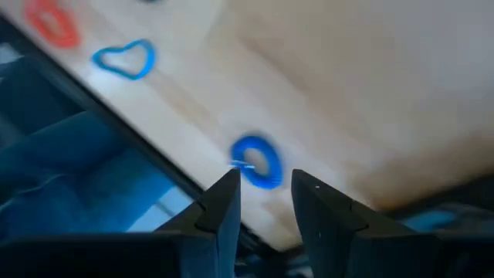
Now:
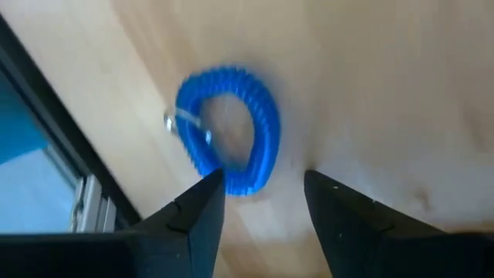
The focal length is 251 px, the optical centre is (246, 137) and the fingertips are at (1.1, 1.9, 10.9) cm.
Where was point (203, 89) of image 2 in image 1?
[241, 147]
